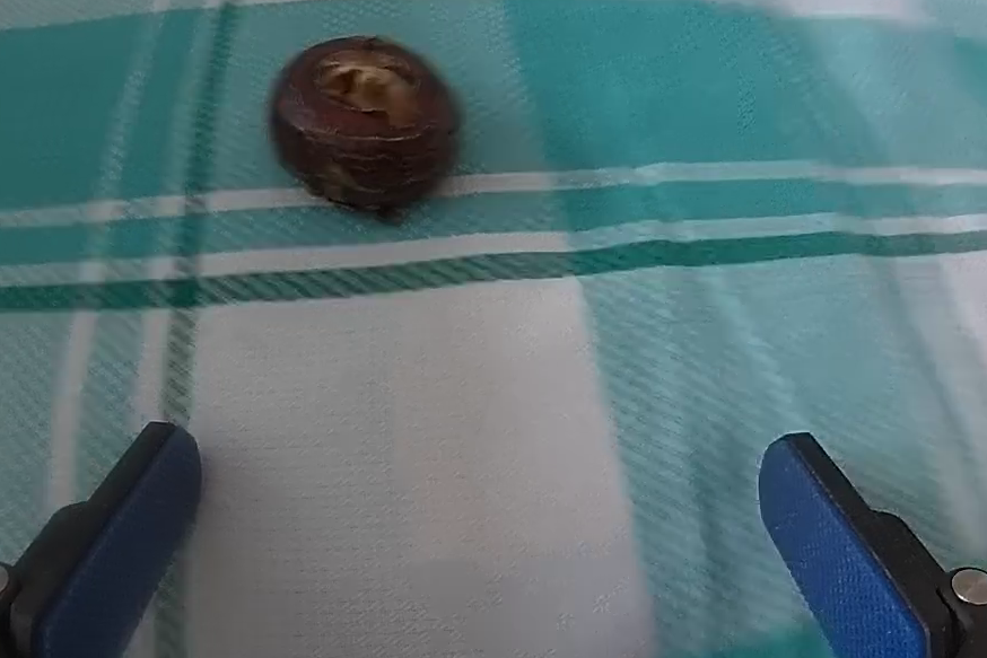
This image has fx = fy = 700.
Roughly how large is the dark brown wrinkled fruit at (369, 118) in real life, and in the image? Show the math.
Real span ≈ 3.7 cm
Opposite edges: (302, 186), (426, 62)
Span in pixels = sqrt((426 - 302)^2 + (186 - 62)^2) = 175 px
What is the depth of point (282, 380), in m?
0.122
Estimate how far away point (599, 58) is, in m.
0.181
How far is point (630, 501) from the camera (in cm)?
11.2
